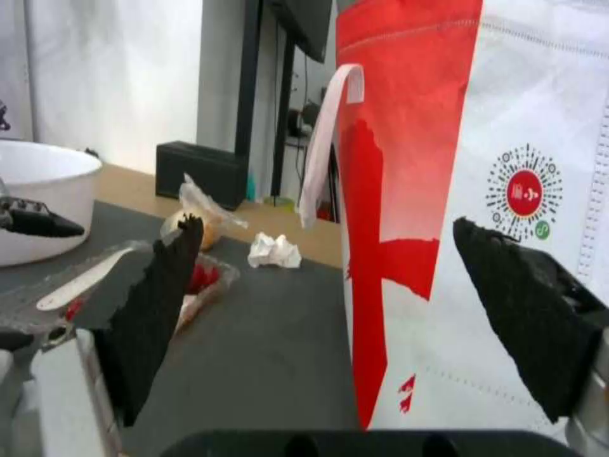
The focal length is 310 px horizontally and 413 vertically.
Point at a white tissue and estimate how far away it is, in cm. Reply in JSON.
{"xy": [267, 251], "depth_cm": 54.0}
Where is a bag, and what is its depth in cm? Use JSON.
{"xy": [479, 122], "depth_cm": 19.6}
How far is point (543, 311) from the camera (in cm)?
8.4
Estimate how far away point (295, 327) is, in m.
0.419
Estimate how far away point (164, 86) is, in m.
0.878
